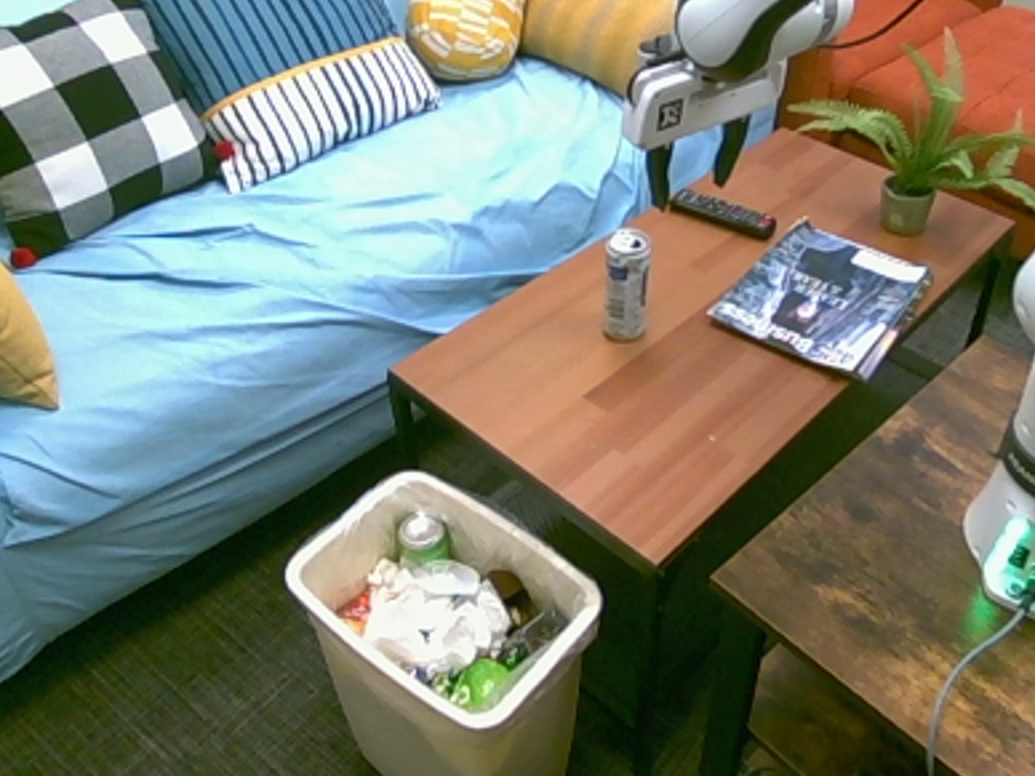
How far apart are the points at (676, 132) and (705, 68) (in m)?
0.179
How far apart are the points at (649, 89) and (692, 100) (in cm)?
6.4
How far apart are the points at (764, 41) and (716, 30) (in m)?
0.042
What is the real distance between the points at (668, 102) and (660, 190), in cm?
12.2
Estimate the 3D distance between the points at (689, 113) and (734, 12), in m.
0.221
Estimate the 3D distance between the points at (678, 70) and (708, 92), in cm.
4.7
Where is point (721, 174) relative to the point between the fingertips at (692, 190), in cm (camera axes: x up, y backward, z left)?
1.9, -1.1, -3.4
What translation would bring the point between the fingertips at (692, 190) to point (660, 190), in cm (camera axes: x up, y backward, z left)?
-0.2, 4.0, 3.9
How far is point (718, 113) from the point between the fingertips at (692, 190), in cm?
11.1
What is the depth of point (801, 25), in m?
0.933
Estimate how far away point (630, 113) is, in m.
1.074
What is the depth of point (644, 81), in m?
1.054
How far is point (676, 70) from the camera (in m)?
1.072
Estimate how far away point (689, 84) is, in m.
1.074
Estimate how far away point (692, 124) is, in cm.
111.1
